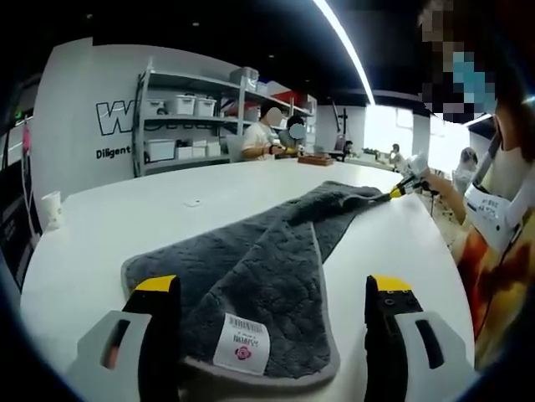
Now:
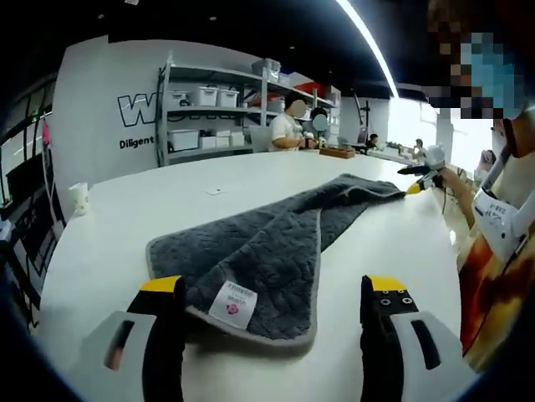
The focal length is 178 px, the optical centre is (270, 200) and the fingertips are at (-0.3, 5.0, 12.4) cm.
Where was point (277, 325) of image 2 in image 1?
[294, 359]
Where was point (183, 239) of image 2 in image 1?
[162, 258]
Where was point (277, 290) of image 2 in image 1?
[283, 315]
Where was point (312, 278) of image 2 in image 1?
[319, 296]
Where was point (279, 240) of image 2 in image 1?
[276, 256]
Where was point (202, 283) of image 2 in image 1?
[196, 321]
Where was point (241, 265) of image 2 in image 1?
[238, 289]
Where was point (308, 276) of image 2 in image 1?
[315, 295]
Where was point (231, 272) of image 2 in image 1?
[227, 300]
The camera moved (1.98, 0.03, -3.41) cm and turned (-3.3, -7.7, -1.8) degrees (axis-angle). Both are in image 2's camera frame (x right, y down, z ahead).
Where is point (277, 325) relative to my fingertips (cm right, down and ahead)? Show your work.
Same point in image 1: (294, 359)
Lens distortion: too large to triangulate
Depth by eye ≈ 12.6 cm
Right of the camera ≈ 0.5 cm
Down from the camera ≈ 10.7 cm
Offset = (right, down, depth) − fingertips = (0.5, 10.7, 12.6) − (-0.3, 5.0, 12.4) = (0.8, 5.7, 0.2) cm
Would closing now pinch that exact spot? no
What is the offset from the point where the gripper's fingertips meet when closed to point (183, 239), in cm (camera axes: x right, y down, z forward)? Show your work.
Same point in image 1: (162, 258)
Lens distortion: too large to triangulate
Depth by eye ≈ 24.7 cm
Right of the camera ≈ -13.5 cm
Down from the camera ≈ 5.9 cm
Offset = (right, down, depth) − fingertips = (-13.5, 5.9, 24.7) − (-0.3, 5.0, 12.4) = (-13.2, 0.9, 12.3) cm
Would closing now pinch that exact spot? no
